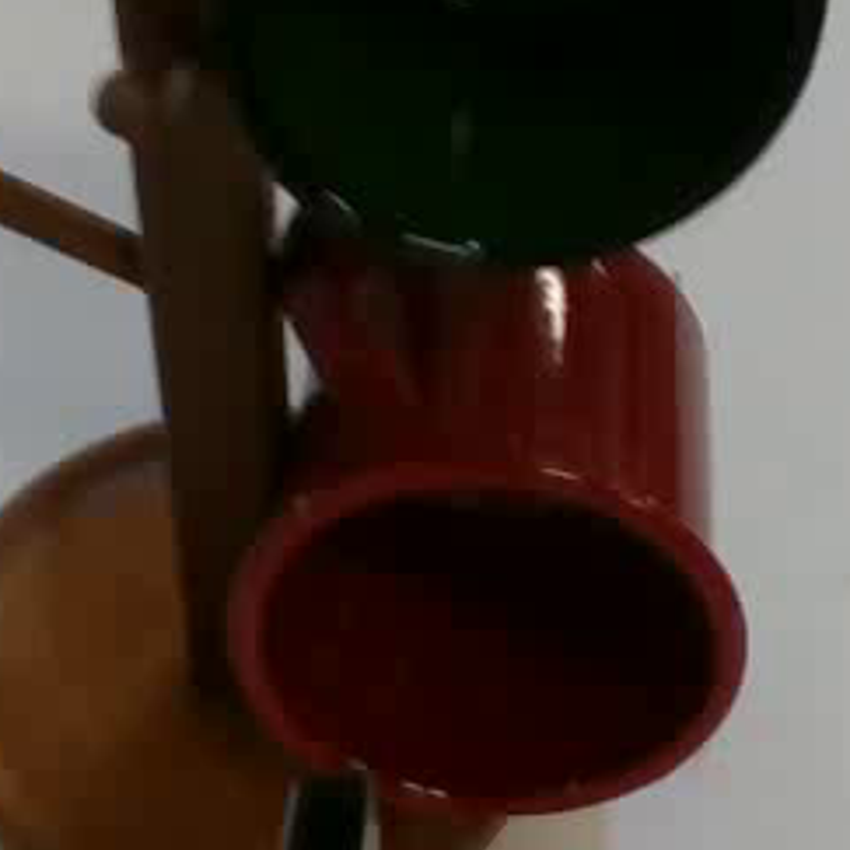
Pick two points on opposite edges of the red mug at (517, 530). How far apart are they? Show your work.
True size ≈ 7.8 cm
Edge pixels: (279, 515), (705, 543)
Size in pixels = √((705 - 279)² + (543 - 515)²) = 427 px
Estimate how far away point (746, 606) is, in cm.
52.3
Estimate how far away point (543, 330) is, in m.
0.405
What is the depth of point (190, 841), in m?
0.462
